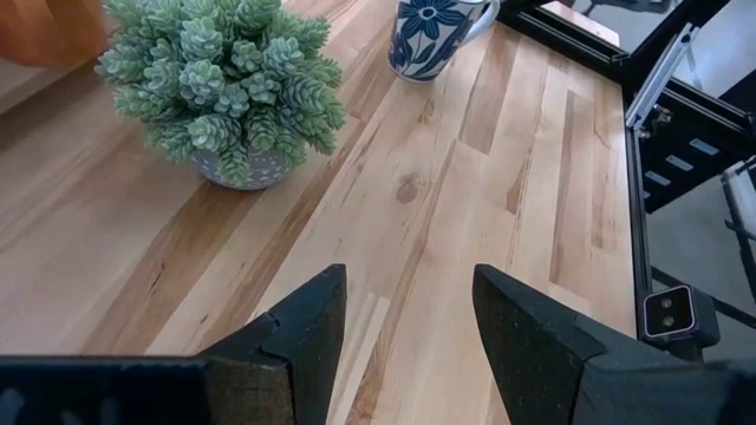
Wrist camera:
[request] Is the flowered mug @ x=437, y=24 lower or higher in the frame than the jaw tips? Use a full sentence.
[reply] In the frame, the flowered mug @ x=437, y=24 appears higher than the jaw tips.
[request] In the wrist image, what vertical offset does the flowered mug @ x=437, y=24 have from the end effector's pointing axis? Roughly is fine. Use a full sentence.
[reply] From the hand camera's perspective, the flowered mug @ x=437, y=24 is offset from the gripper centerline by 106mm up.
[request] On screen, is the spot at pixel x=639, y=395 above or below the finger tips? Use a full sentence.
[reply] The spot at pixel x=639, y=395 appears below the finger tips in the 2D image.
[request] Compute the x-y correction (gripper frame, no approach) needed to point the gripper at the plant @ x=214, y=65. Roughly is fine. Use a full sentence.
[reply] The alignment correction needed for the plant @ x=214, y=65 in the end effector's frame is 105mm left and 62mm up.
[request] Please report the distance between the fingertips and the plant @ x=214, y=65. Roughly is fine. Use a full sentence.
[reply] The plant @ x=214, y=65 sits 182mm from the gripper's fingertips.
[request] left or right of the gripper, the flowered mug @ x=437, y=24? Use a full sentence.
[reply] With respect to the fingers, the flowered mug @ x=437, y=24 is located on the right.
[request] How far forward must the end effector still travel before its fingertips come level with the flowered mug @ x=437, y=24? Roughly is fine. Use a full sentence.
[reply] The remaining forward travel before the fingers are even with the flowered mug @ x=437, y=24 is 333mm.
